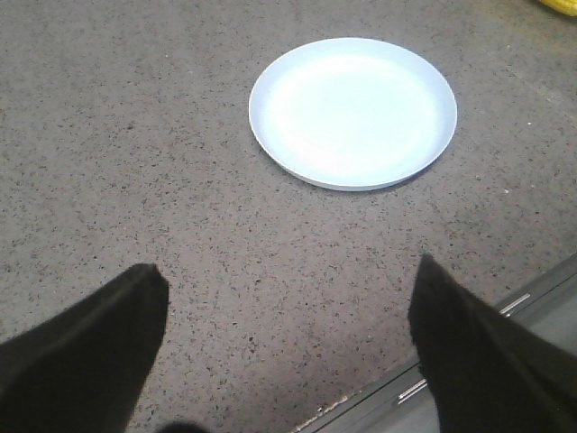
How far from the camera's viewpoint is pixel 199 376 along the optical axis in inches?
11.33

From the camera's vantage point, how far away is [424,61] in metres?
0.420

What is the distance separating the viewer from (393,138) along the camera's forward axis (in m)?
0.386

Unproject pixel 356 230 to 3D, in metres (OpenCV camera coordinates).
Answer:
(0.052, 0.026, 0.341)

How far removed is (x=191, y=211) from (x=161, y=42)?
227mm

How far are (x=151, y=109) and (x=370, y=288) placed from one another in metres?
0.267

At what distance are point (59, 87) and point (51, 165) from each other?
103mm

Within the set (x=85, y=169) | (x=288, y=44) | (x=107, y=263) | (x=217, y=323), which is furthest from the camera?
(x=288, y=44)

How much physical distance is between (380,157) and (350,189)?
0.047m

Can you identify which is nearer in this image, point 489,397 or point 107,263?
point 489,397

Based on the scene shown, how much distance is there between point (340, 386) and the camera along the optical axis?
280 millimetres

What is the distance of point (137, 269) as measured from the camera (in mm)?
104

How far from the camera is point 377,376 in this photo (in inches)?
11.11

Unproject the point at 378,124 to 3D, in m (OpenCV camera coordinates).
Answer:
(0.080, -0.064, 0.396)

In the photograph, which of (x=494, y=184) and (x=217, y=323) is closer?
(x=217, y=323)

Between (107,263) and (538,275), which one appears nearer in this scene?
(538,275)

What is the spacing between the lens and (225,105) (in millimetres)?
426

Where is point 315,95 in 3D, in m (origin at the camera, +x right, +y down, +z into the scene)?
(0.025, -0.097, 0.422)

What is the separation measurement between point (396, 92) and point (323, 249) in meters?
0.178

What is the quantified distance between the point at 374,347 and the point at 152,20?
0.427 meters

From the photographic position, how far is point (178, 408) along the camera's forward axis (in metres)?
0.278

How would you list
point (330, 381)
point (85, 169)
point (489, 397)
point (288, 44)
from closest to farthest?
point (489, 397) → point (330, 381) → point (85, 169) → point (288, 44)

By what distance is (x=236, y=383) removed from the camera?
284 mm
